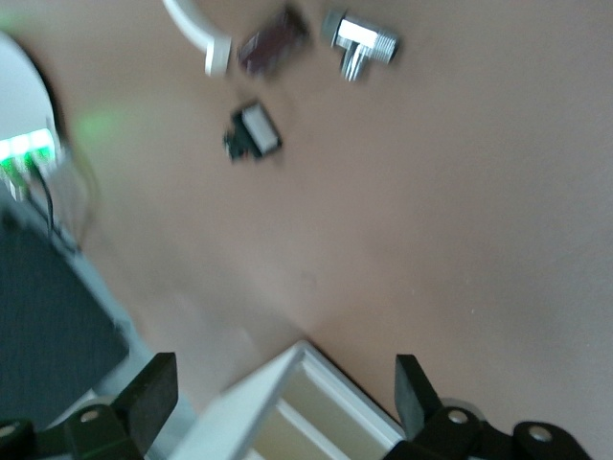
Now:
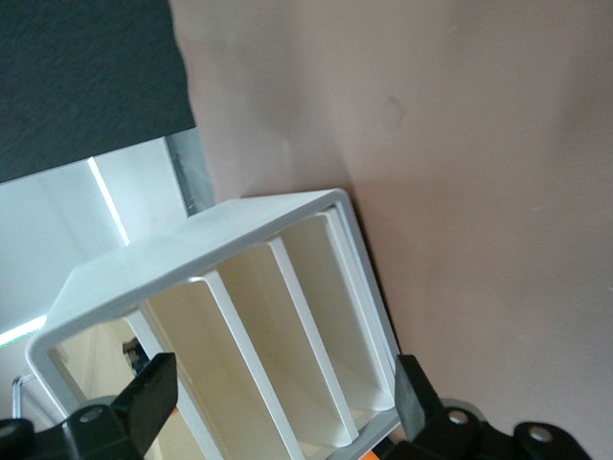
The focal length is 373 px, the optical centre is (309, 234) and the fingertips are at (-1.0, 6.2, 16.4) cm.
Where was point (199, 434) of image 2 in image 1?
out of view
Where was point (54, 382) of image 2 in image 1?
out of view
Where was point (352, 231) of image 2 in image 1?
[325, 364]
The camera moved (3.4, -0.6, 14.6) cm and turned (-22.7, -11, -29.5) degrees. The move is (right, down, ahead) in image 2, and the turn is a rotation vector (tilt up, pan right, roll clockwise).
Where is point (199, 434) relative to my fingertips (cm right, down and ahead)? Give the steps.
Match in image 1: out of view, so can't triangulate
Depth ≈ 32.7 cm
Right of the camera ≈ -9.7 cm
Down from the camera ≈ 17.8 cm
From the fingertips = (right, down, depth) - fingertips = (-9.7, 17.8, 32.7) - (-1.0, 6.2, 16.4) = (-8.7, 11.6, 16.3) cm
Would the fingertips close on that exact spot? no
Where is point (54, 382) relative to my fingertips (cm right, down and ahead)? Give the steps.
Match in image 1: out of view, so can't triangulate
Depth ≈ 26.5 cm
Right of the camera ≈ -18.4 cm
Down from the camera ≈ 10.7 cm
From the fingertips = (right, down, depth) - fingertips = (-18.4, 10.7, 26.5) - (-1.0, 6.2, 16.4) = (-17.4, 4.5, 10.1) cm
Would the fingertips close on that exact spot? no
